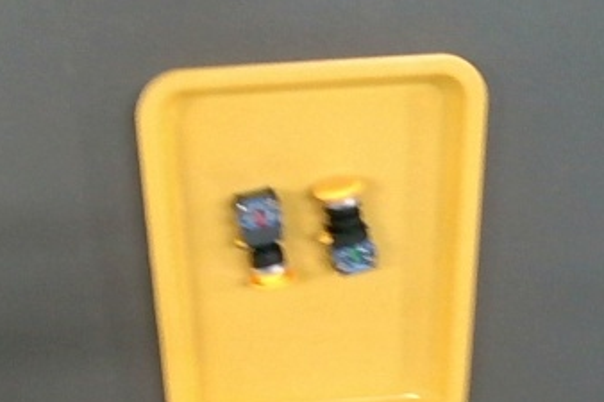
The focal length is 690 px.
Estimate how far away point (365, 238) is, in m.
0.56
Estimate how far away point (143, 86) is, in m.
0.55
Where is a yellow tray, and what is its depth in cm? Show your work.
Location: (331, 356)
Endpoints: (151, 262), (475, 242)
Apparent size = sqrt((475 - 151)^2 + (262 - 242)^2) = 325 px
Physical size ≈ 27.0 cm
Depth = focal length * physical size / apparent size = 690 * 27.0 / 325 = 57.3 cm
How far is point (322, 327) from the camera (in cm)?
62.4
